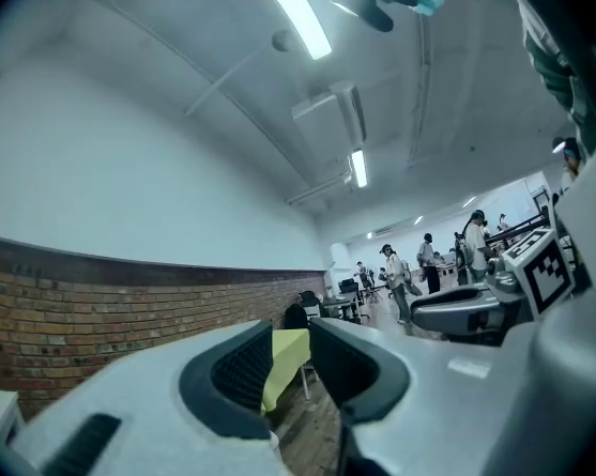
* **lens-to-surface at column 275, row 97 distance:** 1.62 m
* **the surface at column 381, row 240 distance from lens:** 5.64 m
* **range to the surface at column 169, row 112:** 1.07 m
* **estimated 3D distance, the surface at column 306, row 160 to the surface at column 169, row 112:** 2.29 m
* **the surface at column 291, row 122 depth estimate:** 2.03 m
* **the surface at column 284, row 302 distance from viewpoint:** 2.26 m
